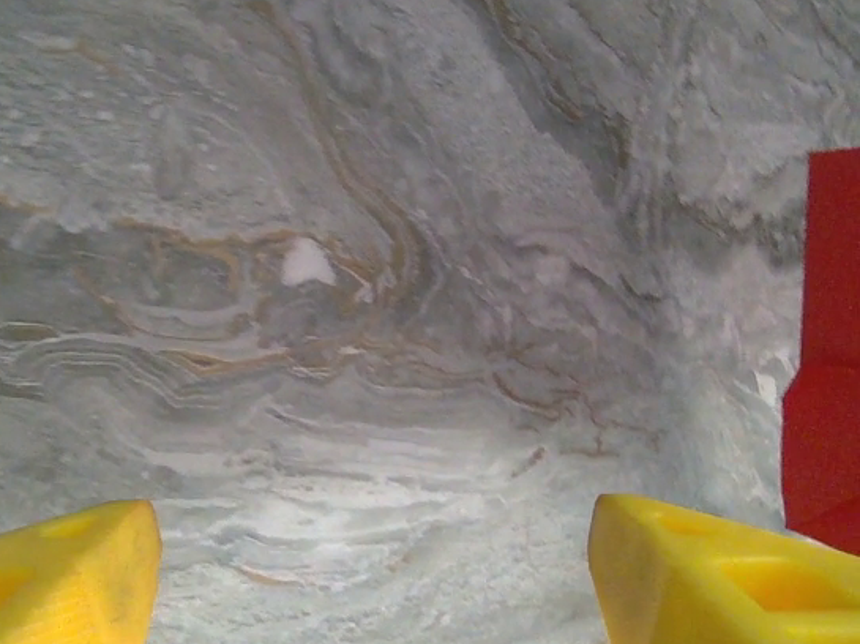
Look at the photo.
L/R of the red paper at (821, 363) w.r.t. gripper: Right
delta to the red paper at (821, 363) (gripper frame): Right: 21.7 cm, down: 8.3 cm, forward: 18.6 cm
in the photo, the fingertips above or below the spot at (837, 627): Above
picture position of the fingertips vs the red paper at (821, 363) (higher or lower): Lower
